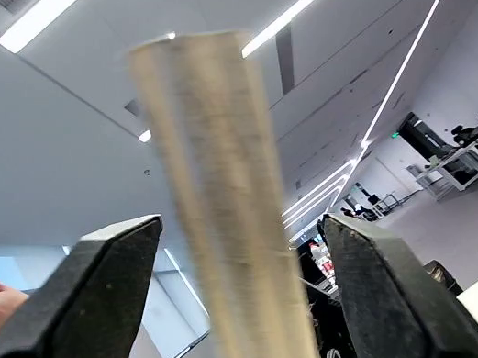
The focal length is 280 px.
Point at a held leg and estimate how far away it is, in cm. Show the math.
Pixel: (225, 230)
Opposite edges: (188, 242), (282, 213)
Apparent size = √((282 − 188)² + (242 − 213)²) = 98 px
Actual size ≈ 3.3 cm
Distance from the camera = focal length × actual size ÷ apparent size = 280 × 3.3 ÷ 98 = 9.4 cm
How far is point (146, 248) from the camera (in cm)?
9.3
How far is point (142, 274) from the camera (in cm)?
8.8
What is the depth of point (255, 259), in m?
0.092
